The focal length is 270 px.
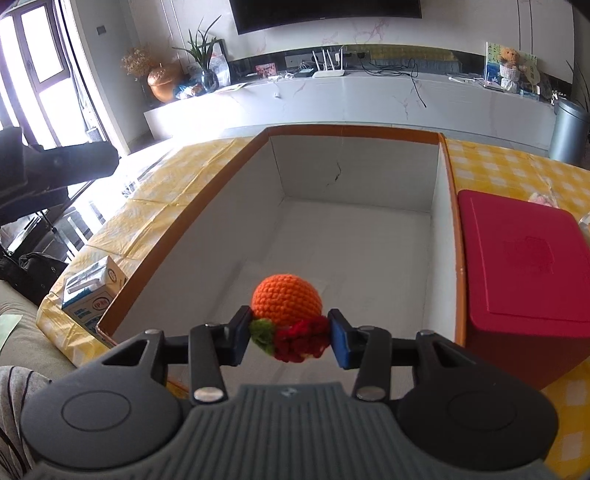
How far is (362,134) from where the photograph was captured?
279 mm

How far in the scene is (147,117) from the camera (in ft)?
6.561

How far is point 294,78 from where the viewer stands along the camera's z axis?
1.485 metres

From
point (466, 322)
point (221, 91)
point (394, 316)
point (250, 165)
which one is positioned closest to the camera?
point (466, 322)

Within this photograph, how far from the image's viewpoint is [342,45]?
1.409 metres

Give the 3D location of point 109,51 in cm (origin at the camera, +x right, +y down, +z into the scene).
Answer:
(-157.9, -171.5, 154.3)

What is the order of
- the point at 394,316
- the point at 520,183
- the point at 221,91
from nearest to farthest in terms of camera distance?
the point at 394,316, the point at 520,183, the point at 221,91

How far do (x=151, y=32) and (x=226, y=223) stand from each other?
250.1cm

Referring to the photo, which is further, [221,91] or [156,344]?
[221,91]

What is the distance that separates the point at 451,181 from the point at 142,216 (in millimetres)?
474

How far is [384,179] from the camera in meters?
0.307

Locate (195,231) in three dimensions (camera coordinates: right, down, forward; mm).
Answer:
(-83, -15, 229)

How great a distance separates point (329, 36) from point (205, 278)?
5.979 ft

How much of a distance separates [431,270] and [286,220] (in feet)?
0.621

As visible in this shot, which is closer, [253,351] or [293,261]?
[253,351]

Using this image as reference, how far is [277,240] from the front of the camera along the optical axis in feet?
1.099

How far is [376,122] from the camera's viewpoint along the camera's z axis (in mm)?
1503

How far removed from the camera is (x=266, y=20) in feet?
4.324

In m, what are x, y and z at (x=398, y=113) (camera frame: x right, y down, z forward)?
(0.633, -0.799, 1.404)

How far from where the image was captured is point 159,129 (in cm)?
205.3

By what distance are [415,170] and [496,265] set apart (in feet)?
0.614

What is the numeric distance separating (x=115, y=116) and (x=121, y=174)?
632 millimetres

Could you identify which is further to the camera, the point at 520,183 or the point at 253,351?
the point at 520,183
